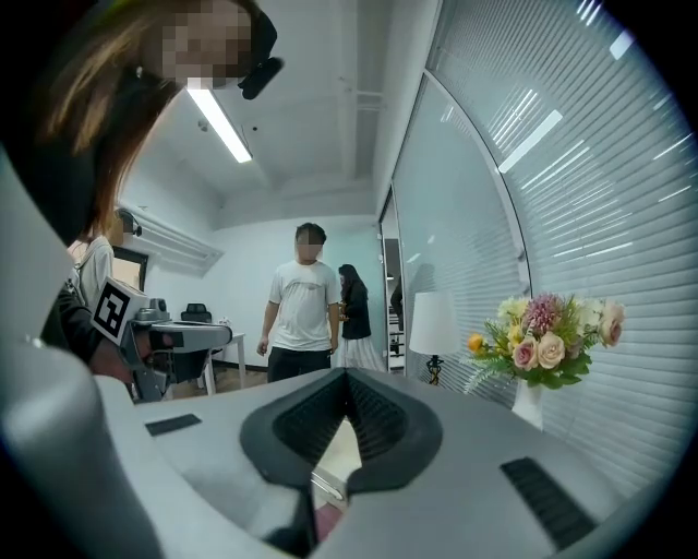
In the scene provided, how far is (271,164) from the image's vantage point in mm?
2345

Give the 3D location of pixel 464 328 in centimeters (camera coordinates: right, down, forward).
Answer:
(50.4, 18.1, 62.3)

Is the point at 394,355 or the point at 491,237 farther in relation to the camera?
the point at 394,355

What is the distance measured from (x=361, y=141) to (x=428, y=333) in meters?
2.95

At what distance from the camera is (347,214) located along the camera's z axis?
2.59 metres

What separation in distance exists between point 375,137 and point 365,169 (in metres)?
0.69

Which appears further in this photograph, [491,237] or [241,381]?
[241,381]

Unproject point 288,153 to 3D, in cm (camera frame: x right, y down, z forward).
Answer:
(-99.2, -220.0, 219.7)

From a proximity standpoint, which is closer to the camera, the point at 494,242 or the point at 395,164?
the point at 494,242

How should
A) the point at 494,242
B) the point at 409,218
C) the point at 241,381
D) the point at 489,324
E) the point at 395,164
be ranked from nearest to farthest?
the point at 489,324
the point at 494,242
the point at 409,218
the point at 395,164
the point at 241,381

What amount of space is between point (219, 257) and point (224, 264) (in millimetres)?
203

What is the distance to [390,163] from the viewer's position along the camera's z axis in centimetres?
149.1

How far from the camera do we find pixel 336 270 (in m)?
2.45

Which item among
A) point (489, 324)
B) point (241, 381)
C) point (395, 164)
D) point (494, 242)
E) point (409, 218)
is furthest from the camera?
point (241, 381)

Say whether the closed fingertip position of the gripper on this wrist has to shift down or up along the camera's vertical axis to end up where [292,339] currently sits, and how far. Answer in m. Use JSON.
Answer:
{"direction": "down", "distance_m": 0.287}

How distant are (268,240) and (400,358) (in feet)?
9.42

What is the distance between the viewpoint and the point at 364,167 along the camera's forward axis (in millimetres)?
2633

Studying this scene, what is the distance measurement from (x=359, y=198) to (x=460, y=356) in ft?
9.01

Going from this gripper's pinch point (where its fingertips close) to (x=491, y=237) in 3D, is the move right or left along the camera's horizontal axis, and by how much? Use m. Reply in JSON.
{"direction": "right", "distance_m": 0.506}

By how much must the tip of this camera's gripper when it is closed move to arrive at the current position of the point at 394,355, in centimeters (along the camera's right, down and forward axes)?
(71.2, 100.8, 228.0)

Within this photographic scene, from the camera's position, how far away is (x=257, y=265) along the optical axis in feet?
8.17

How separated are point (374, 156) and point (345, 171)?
589 millimetres

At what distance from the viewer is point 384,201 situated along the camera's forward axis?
2.00m

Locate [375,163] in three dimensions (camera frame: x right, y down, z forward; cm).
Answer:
(43.5, -197.4, 225.7)

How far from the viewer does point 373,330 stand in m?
2.32

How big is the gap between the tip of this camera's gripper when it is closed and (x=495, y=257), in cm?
62.9

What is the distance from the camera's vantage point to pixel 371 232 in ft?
8.28
